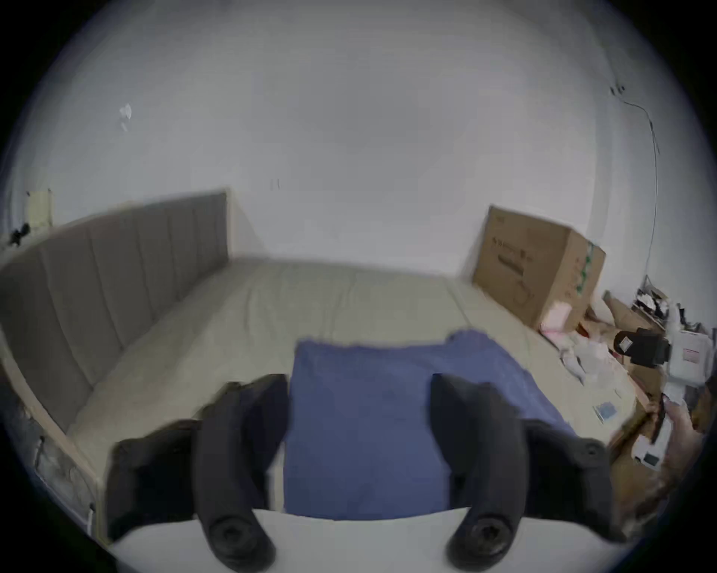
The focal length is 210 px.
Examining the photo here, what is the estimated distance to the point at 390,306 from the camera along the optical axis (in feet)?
2.552

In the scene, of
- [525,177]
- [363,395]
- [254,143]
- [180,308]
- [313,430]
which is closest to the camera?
[313,430]

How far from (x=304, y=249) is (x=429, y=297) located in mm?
698

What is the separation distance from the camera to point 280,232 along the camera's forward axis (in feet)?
3.517

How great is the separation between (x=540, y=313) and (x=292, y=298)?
1059 mm

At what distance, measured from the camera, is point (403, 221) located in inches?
43.84

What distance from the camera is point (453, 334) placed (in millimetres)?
654

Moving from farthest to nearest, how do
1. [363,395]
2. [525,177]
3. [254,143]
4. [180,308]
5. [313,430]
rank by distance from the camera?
[525,177], [254,143], [180,308], [363,395], [313,430]

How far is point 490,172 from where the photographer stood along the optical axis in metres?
1.015

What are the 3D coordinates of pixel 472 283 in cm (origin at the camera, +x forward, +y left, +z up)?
(120.1, -70.3, 2.4)

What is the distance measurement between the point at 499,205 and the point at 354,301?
1.140 meters

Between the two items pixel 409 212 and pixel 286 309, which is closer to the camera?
pixel 286 309

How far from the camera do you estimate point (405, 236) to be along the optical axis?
1.153 meters

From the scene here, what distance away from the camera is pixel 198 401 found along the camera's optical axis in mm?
301

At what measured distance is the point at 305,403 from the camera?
365mm

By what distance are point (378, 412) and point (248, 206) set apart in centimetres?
111.4

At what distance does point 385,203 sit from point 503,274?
2.514 feet

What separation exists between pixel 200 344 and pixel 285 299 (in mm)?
331

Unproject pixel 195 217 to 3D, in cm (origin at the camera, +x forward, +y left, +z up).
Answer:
(65.7, 65.2, 28.1)

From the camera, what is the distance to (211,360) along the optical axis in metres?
0.403

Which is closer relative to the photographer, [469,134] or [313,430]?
[313,430]

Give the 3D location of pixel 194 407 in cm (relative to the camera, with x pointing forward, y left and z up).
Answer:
(28.5, 31.6, -23.2)
